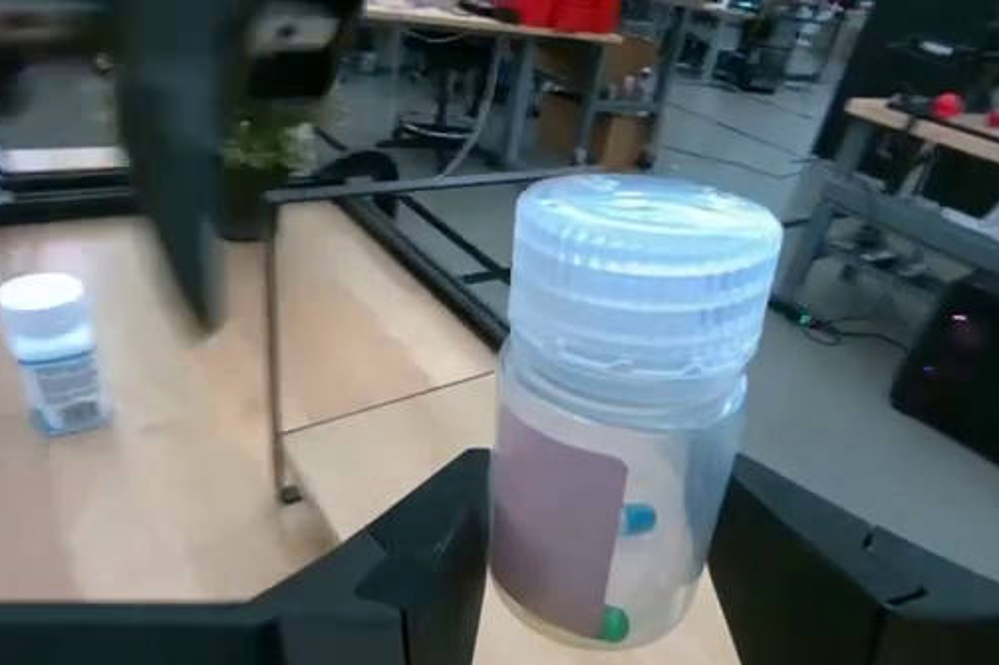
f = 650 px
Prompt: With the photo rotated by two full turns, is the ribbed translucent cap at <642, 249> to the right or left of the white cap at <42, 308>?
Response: Right

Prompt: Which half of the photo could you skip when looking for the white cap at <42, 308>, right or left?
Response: Right

